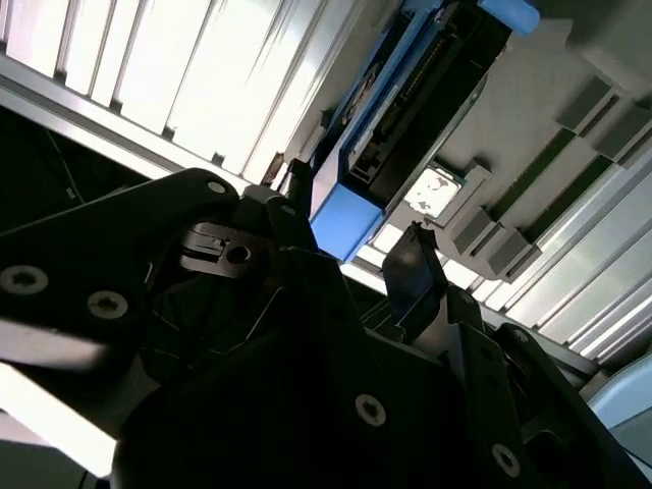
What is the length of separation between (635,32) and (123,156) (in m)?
0.304

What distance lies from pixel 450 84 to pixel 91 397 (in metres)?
0.125

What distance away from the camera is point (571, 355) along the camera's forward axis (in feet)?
1.272

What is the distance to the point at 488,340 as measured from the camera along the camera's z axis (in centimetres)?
9.8

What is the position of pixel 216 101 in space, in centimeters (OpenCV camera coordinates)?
(-7.6, -9.9, 28.1)

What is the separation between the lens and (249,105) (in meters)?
0.282

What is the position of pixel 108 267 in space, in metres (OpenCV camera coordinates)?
(-0.038, 0.004, 0.070)

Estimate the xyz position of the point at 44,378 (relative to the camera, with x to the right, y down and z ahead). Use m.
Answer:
(-0.043, 0.021, 0.061)

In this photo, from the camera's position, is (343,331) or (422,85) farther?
(422,85)

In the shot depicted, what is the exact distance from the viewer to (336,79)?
266mm

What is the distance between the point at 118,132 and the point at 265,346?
27.8 centimetres

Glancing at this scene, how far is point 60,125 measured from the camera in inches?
11.45

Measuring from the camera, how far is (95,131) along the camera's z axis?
29.4 cm

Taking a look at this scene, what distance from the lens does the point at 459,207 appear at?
297 millimetres

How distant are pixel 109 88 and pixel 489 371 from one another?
11.79 inches

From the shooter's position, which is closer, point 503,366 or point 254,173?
point 503,366

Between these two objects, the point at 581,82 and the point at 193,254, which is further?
the point at 581,82

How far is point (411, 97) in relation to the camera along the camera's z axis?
130 millimetres

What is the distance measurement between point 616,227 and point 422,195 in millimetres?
168

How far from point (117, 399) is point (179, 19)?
0.864 feet

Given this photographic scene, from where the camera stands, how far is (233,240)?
0.329ft

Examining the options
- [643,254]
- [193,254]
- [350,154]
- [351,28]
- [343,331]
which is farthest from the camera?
[643,254]

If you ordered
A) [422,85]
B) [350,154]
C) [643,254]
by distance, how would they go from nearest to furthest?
[422,85] < [350,154] < [643,254]
